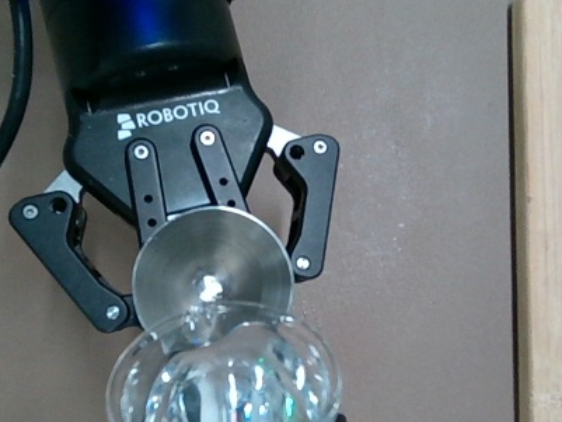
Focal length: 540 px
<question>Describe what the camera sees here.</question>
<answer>A black Robotiq gripper reaches in from the top of the view over a plain brown surface. A round, shiny metal object sits between its fingers, with clear, glass-like items overlapping it at the bottom. A strip of pale wood runs down the right side.</answer>
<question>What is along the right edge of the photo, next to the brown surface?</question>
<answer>A strip of light-coloured wood is next to the brown surface.</answer>
<question>How far away from the viewer does point <527, 86> sit? Reply in plain English.</question>
<answer>Roughly 12.4 inches.</answer>
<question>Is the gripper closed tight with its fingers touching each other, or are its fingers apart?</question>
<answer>Its fingers are apart.</answer>
<question>What's the distance from my viewpoint to the steel cup at pixel <210, 278>? Reply in plain English.</question>
<answer>Approximately 6.9 inches.</answer>
